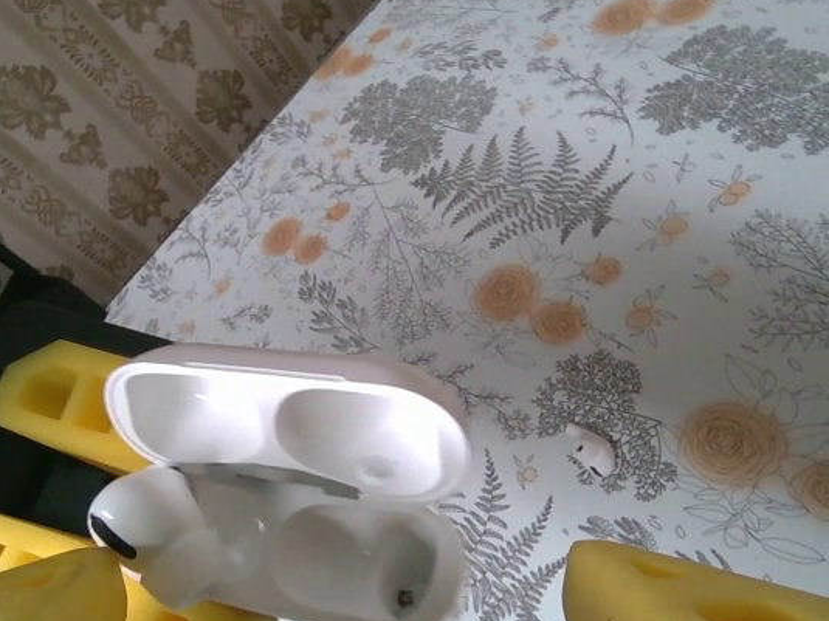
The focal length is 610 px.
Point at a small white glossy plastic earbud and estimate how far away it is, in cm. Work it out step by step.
Location: (597, 454)
Opposite edges: (566, 429), (615, 470)
Size in pixels = sqrt((615 - 566)**2 + (470 - 429)**2) = 64 px
Physical size ~ 3.0 cm
Distance = focal length * physical size / size in pixels = 610 * 3.0 / 64 = 28.6 cm
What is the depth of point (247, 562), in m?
0.10
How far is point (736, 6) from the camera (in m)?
0.39
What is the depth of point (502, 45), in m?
0.49
